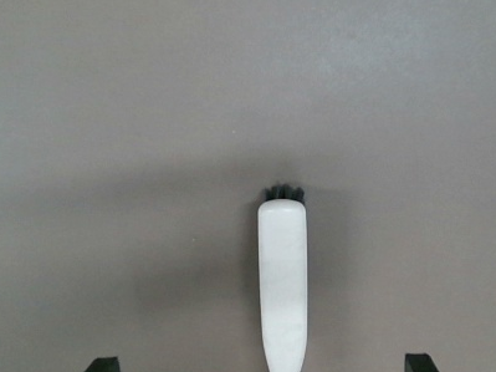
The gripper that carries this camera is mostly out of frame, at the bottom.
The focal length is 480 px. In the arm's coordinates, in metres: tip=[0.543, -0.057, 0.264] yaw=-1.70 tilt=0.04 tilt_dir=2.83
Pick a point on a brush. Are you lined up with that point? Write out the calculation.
Brush: at (282, 214)
Spot straight below the gripper: (280, 222)
Error right in the picture ≈ 0.002 m
Error up in the picture ≈ 0.007 m
Picture right, in the arm's axes = (cos(yaw), sin(yaw)) = (cos(-1.70), sin(-1.70)) = (-0.129, -0.992)
Picture up, in the arm's axes = (-sin(yaw), cos(yaw)) = (0.992, -0.129)
Move = error right × picture right + error up × picture up = 0.002 × (-0.129, -0.992) + 0.007 × (0.992, -0.129) = (0.007, -0.003) m
New position = tip + move = (0.543, -0.057) + (0.007, -0.003) = (0.550, -0.060) m
Distance to move = √(0.007² + (-0.003)²) = 0.008 m
Lined up (within 0.02 m)? 0.008 < 0.02, so yes
